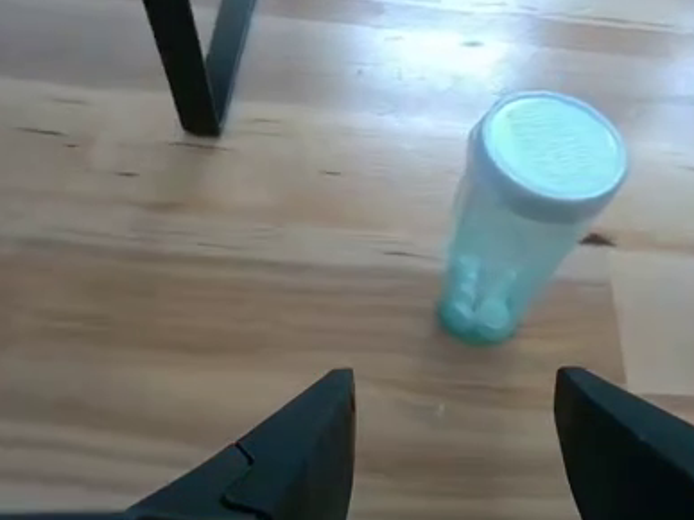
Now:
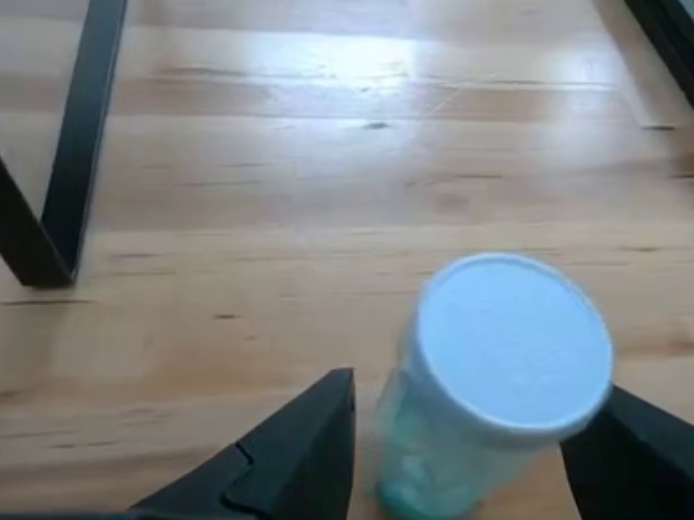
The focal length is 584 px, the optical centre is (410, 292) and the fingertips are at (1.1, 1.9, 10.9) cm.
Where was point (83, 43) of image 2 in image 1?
out of view
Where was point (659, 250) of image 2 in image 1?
out of view
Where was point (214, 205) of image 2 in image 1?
[331, 91]
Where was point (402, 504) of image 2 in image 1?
[455, 315]
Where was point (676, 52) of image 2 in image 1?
out of view
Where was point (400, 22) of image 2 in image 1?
out of view
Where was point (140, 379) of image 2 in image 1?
[264, 208]
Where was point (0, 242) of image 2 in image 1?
[174, 81]
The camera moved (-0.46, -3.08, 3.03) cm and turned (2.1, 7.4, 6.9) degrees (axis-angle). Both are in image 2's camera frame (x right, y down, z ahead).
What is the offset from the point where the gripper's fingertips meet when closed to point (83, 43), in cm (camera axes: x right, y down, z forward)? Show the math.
Match in image 1: out of view, so can't triangulate
Depth by eye ≈ 18.5 cm
Right of the camera ≈ -10.5 cm
Down from the camera ≈ -8.0 cm
Offset = (right, down, depth) − fingertips = (-10.5, -8.0, 18.5) − (1.1, 1.9, 10.9) = (-11.6, -9.9, 7.6) cm
Between the fingers? no
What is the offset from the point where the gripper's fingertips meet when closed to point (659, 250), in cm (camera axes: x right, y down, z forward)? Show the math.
Match in image 1: out of view, so can't triangulate
Depth by eye ≈ 17.7 cm
Right of the camera = (x − centre x) × depth ÷ focal length = (659 − 410) × 17.7 ÷ 584 = 7.5 cm
Down from the camera = (y − centre y) × depth ÷ focal length = (250 − 292) × 17.7 ÷ 584 = -1.3 cm
Offset = (right, down, depth) − fingertips = (7.5, -1.3, 17.7) − (1.1, 1.9, 10.9) = (6.4, -3.2, 6.8) cm
Between the fingers? no
